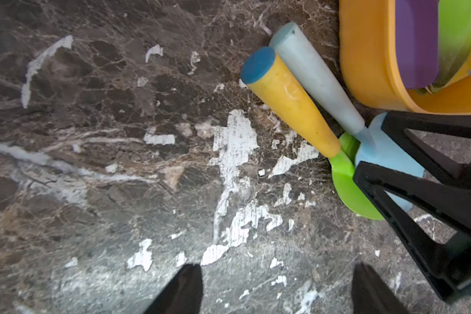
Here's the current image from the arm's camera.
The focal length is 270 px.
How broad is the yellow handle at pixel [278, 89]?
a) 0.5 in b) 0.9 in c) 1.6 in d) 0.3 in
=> b
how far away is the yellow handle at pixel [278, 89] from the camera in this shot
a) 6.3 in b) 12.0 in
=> a
